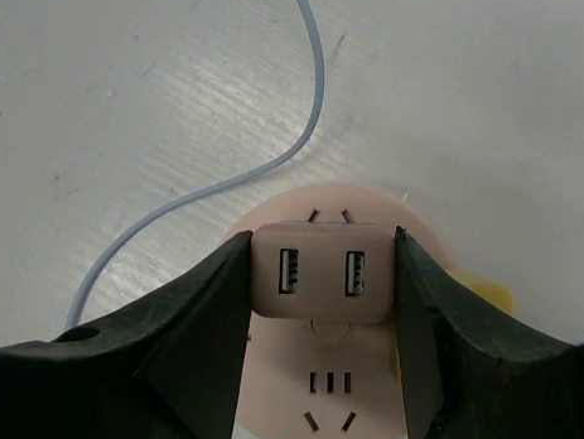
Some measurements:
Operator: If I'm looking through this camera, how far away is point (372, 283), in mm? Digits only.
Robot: 135
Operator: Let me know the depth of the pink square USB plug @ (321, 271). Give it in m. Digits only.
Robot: 0.136
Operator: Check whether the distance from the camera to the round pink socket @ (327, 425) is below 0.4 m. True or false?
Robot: true
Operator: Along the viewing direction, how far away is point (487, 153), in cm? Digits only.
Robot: 20.4
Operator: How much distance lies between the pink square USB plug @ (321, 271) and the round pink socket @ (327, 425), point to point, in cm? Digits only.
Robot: 7.8
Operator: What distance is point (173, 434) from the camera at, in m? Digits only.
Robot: 0.084
